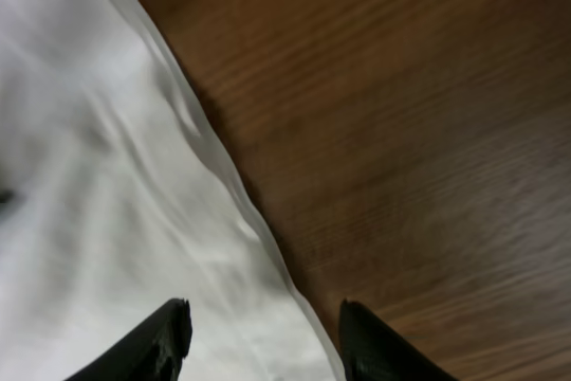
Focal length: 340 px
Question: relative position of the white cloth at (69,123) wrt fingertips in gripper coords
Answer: 0.068 m to the left, 0.043 m up and 0.045 m forward.

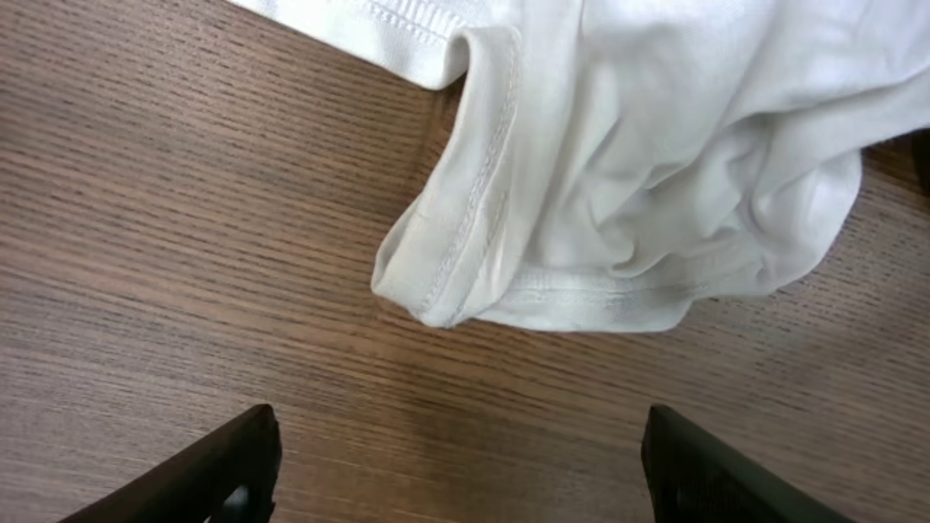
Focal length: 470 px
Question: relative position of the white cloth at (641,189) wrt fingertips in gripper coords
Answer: 0.052 m to the right, 0.030 m up and 0.064 m forward.

